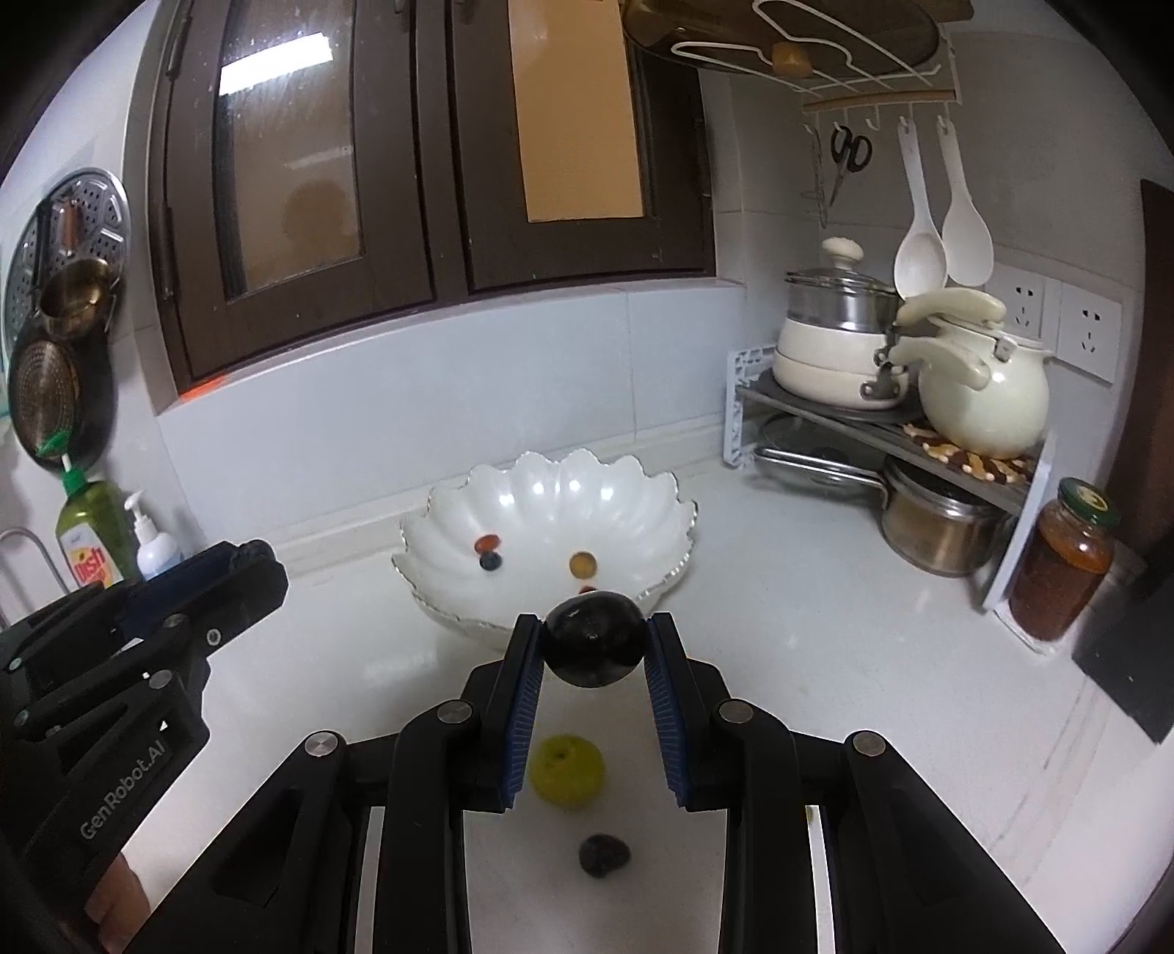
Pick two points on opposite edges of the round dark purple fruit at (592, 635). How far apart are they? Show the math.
Physical size ~ 2.5 cm
Opposite edges: (592, 591), (592, 687)
Size in pixels = 687 - 591 = 96 px
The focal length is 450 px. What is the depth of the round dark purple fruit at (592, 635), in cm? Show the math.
Depth = focal length * physical size / size in pixels = 450 * 2.5 / 96 = 11.7 cm
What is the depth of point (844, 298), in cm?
38.9
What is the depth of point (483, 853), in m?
0.21
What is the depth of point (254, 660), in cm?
35.1
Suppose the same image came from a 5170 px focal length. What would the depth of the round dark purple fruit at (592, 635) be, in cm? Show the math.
Depth = focal length * physical size / size in pixels = 5170 * 2.5 / 96 = 134.6 cm
